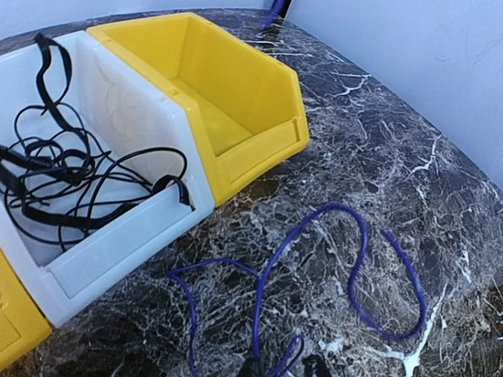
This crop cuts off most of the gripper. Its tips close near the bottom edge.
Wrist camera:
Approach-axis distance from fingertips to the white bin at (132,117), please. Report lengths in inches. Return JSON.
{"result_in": 5.2}
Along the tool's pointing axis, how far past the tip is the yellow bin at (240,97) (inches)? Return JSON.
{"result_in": 9.4}
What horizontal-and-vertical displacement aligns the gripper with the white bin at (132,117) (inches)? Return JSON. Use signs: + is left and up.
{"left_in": 3.9, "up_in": 2.5}
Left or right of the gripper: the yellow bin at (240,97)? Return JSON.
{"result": "left"}
